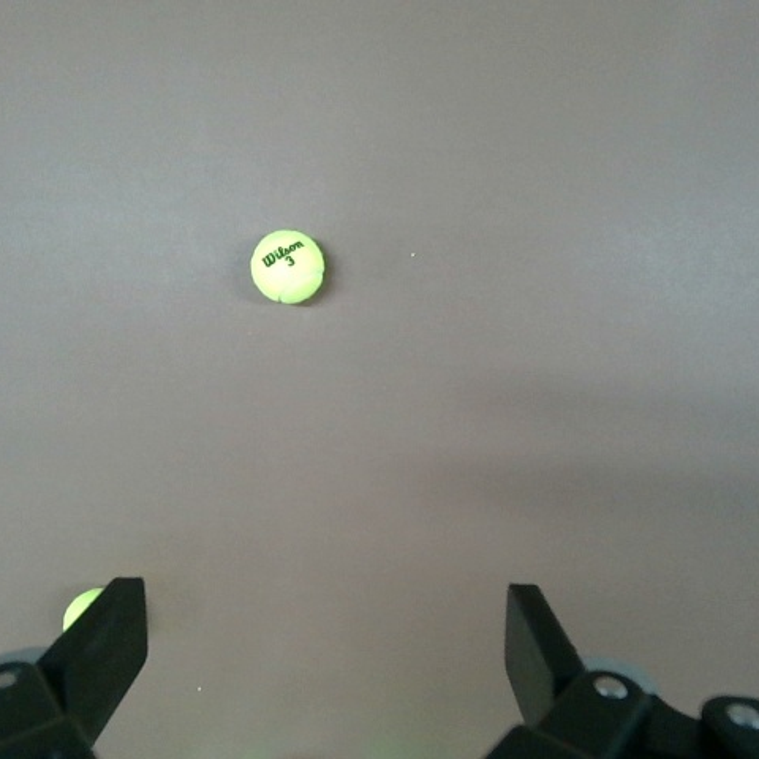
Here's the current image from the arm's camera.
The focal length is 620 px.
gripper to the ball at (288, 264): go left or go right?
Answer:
left
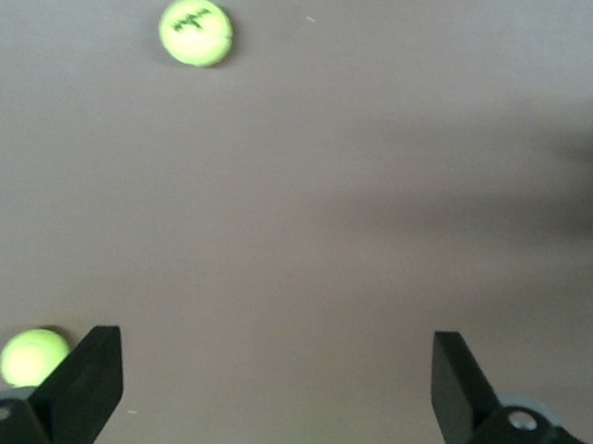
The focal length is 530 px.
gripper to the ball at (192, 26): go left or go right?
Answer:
left
